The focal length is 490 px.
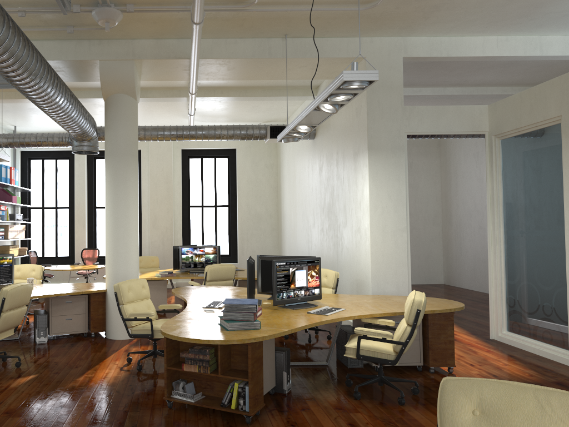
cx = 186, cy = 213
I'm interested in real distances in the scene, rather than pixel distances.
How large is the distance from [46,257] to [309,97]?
8.65 meters

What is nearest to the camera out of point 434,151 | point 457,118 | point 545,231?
point 545,231

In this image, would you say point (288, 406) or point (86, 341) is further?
point (86, 341)

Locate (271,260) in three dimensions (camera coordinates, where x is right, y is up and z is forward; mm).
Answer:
(1095, -602, 6319)

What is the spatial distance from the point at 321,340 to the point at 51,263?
9.15m

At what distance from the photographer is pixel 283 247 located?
13.5 metres

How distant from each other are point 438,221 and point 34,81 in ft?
40.7

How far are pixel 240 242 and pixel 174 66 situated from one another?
740 centimetres

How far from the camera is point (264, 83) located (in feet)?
31.2

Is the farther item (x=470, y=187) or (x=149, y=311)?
(x=470, y=187)

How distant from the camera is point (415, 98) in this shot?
10161 millimetres

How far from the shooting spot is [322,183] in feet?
31.5

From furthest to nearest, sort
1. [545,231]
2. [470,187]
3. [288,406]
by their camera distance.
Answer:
[470,187] → [545,231] → [288,406]

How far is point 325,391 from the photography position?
494cm

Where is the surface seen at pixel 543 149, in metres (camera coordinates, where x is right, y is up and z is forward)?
(4.52, 0.81, 6.24)

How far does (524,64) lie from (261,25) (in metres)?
5.14

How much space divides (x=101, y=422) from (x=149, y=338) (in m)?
1.79

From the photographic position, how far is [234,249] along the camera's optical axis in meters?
14.2

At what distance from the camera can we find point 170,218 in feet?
45.4

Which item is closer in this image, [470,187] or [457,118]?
[457,118]

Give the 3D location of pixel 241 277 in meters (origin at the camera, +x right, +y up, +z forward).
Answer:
(1.02, -1.18, 9.09)

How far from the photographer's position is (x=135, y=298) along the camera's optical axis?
610cm

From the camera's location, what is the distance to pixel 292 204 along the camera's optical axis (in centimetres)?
1229
